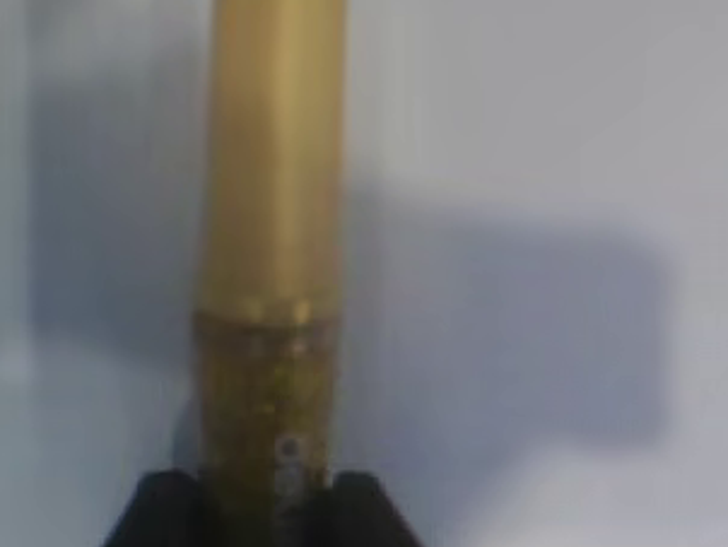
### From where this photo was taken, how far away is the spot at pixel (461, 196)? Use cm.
About 11.7 cm.

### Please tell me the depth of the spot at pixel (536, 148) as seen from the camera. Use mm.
About 117 mm.

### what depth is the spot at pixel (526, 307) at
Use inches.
About 4.8 in.

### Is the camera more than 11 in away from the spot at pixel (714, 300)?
No.

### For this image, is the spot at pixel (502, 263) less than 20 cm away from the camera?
Yes.

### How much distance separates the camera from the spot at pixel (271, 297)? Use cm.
About 10.0 cm.

